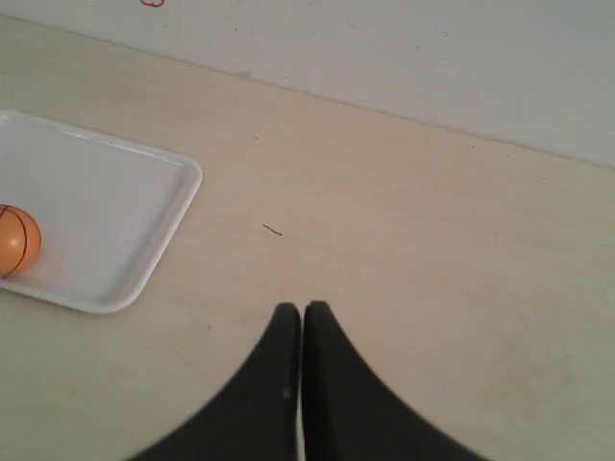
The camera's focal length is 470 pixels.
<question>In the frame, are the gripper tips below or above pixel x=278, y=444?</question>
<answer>Above</answer>
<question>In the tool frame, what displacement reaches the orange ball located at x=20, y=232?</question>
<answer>23.5 centimeters left, 8.4 centimeters down and 26.9 centimeters forward</answer>
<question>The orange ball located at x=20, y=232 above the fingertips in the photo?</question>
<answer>Yes</answer>
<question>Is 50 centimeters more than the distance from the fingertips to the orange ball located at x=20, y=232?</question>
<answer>Yes</answer>
